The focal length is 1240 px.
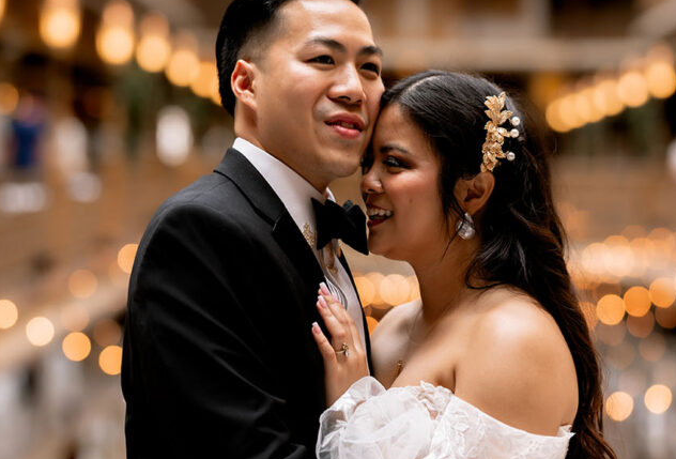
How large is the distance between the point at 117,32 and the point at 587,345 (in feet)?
47.3

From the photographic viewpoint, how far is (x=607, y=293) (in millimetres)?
30039

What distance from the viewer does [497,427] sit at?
8.71 ft

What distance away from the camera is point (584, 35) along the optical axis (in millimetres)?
34534

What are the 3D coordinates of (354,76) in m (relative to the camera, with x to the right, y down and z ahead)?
(0.04, -0.34, 2.74)

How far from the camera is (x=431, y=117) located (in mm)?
2921

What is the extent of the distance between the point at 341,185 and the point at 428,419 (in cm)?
1447

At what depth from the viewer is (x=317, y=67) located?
8.86 ft

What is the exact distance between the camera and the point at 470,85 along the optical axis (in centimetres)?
303

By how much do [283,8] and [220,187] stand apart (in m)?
0.43

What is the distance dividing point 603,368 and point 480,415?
2.41 feet

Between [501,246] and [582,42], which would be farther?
[582,42]

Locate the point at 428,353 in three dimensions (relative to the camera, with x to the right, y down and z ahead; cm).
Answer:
(21, 29, 294)

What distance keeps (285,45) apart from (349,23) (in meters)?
0.15

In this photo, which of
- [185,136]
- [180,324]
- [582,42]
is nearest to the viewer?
[180,324]

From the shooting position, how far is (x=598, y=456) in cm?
318

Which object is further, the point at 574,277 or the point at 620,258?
the point at 620,258

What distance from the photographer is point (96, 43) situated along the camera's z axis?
82.7 ft

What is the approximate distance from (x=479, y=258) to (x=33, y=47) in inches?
751

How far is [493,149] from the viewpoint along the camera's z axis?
2963mm

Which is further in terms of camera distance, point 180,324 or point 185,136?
point 185,136

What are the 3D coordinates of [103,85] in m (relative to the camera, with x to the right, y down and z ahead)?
(-5.07, -3.12, 26.76)

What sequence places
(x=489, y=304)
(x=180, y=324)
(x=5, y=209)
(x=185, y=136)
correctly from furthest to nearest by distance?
(x=185, y=136), (x=5, y=209), (x=489, y=304), (x=180, y=324)
